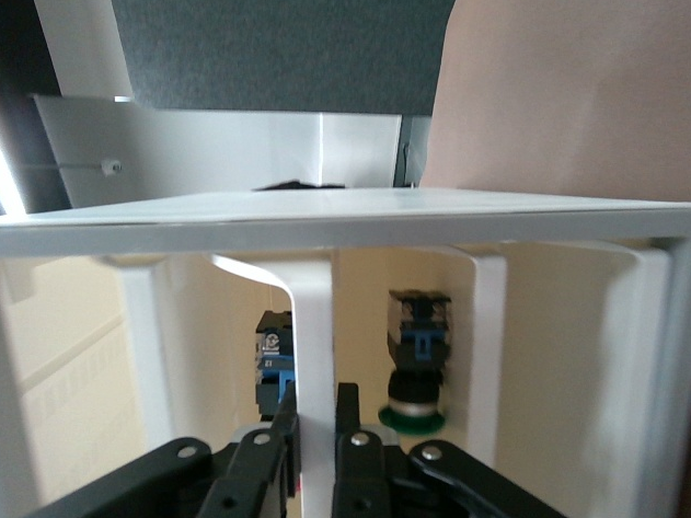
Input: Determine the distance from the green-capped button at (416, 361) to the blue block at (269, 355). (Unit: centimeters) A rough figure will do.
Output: 8 cm
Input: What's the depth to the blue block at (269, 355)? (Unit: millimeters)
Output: 192 mm
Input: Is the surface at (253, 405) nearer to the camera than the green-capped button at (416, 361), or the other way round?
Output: The green-capped button at (416, 361)
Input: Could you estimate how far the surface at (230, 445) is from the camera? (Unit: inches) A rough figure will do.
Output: 5 in
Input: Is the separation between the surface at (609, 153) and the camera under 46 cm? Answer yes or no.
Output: Yes
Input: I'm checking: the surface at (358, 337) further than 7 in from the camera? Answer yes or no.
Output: Yes
